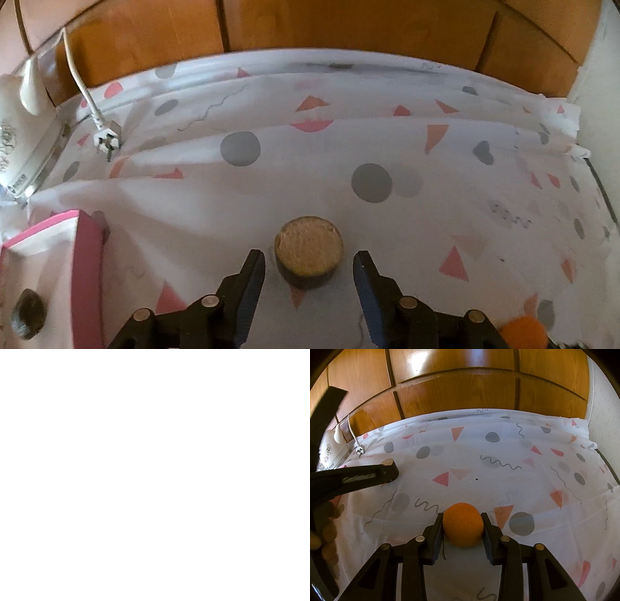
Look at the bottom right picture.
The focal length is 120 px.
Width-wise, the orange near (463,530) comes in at three centimetres.
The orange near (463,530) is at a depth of nine centimetres.
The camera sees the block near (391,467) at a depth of sixteen centimetres.
